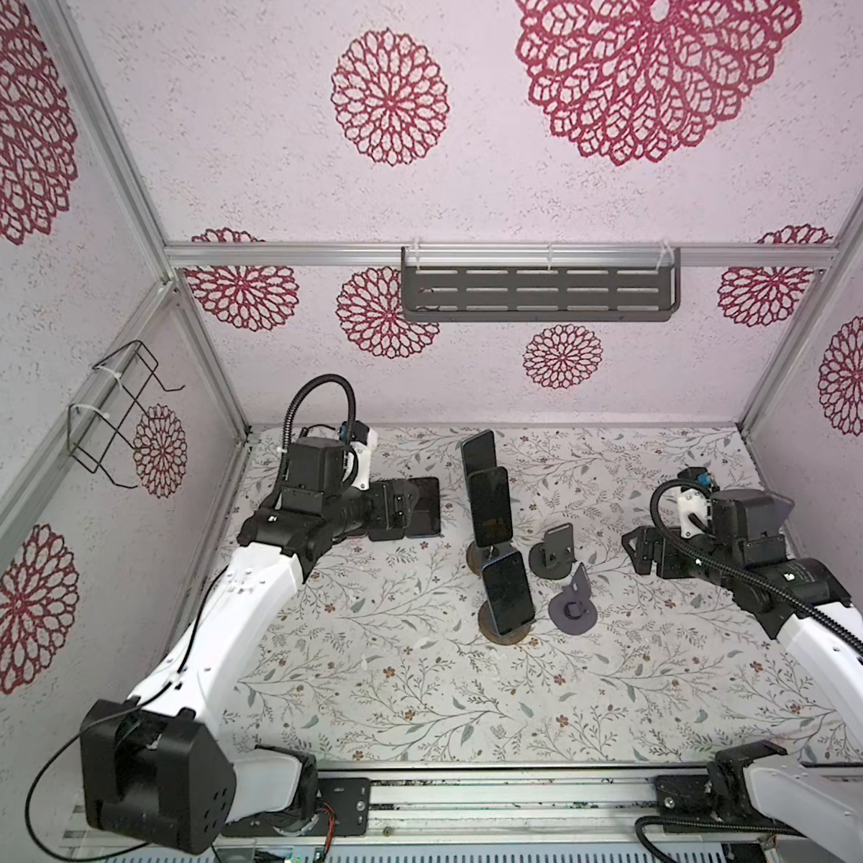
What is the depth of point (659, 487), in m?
0.664
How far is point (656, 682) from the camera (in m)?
0.872
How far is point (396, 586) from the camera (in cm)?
98.2
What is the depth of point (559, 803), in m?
0.773
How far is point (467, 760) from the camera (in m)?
0.797
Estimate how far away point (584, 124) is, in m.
0.810
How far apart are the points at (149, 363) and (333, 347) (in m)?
0.353
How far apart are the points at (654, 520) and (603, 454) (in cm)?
57.6
